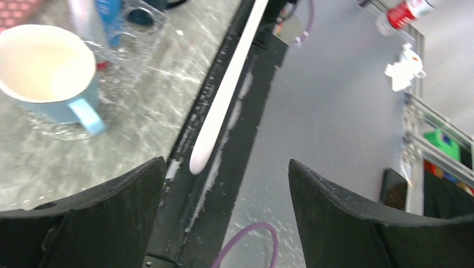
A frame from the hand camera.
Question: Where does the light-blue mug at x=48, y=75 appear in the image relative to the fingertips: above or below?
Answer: above

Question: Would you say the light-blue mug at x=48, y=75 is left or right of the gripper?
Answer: left

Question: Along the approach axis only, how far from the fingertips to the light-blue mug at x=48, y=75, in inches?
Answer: 5.6 in

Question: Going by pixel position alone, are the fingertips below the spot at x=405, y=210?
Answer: no

